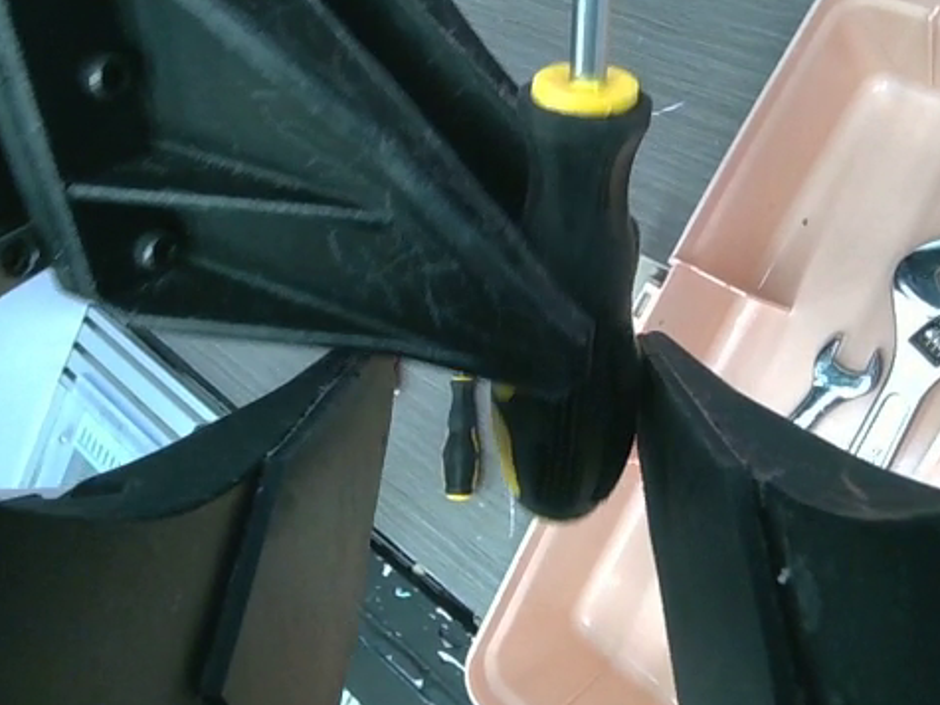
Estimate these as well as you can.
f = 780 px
Robot, is the black-and-yellow screwdriver at (564,446) under 6 centimeters from your finger tips?
yes
